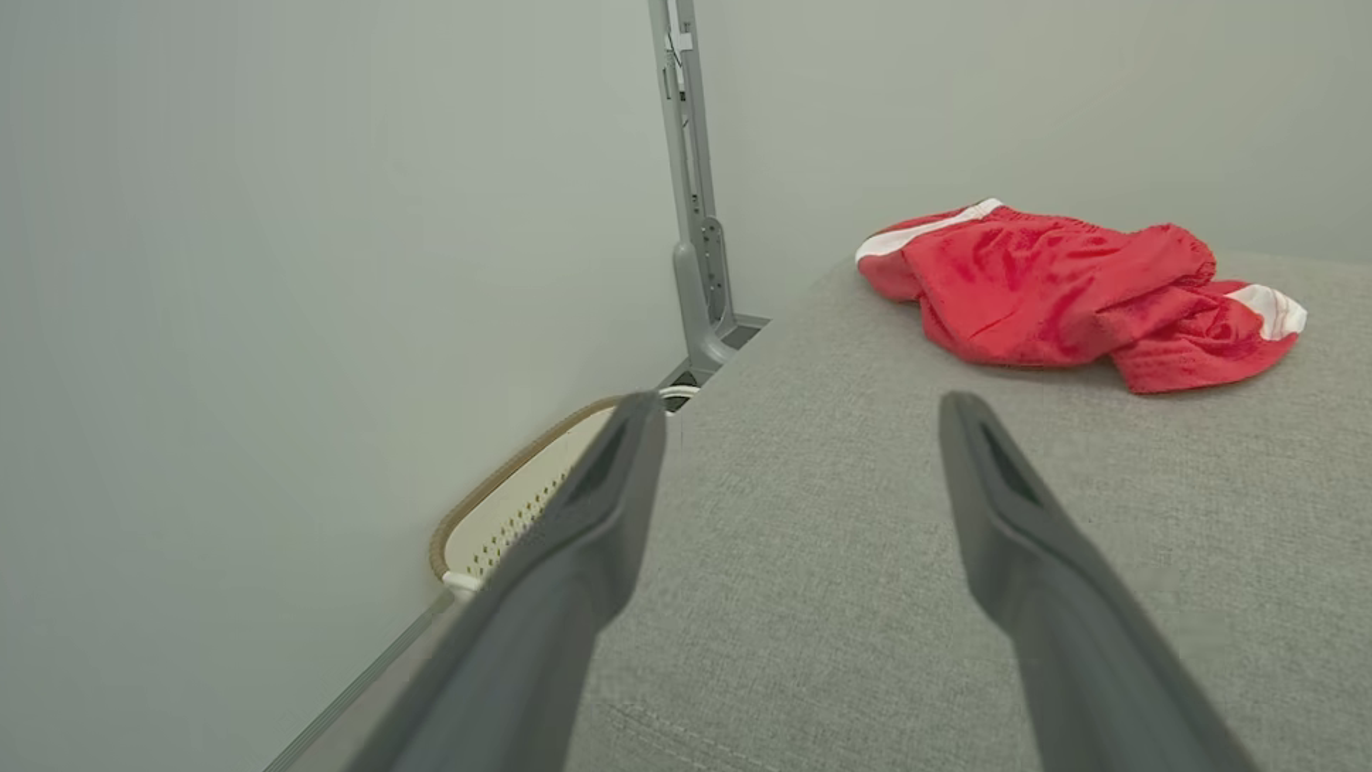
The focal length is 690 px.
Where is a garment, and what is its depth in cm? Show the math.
Location: (1032, 310)
Edges: (858, 267), (1301, 329)
Size in the image = √((1301 − 858)² + (329 − 267)²) = 447 px
True size ≈ 25.6 cm
Distance = focal length × true size ÷ size in the image = 690 × 25.6 ÷ 447 = 39.5 cm
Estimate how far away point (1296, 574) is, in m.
0.250
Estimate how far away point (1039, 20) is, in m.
0.742
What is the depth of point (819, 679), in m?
0.249
